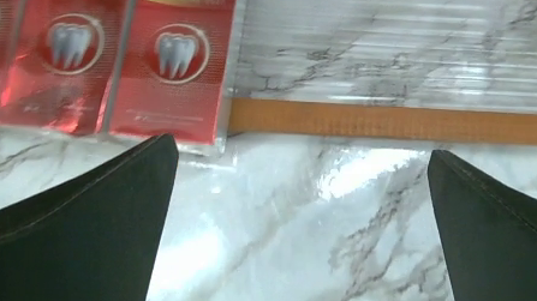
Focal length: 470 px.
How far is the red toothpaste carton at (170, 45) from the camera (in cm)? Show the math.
Physical size: about 5.4 cm
Edge pixels: (128, 40), (227, 52)
Apparent size = sqrt((227 - 128)^2 + (52 - 40)^2) = 100 px
Depth = focal length * physical size / apparent size = 470 * 5.4 / 100 = 25.4 cm
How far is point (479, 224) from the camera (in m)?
0.103
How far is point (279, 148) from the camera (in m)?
0.309
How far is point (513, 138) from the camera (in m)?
0.298
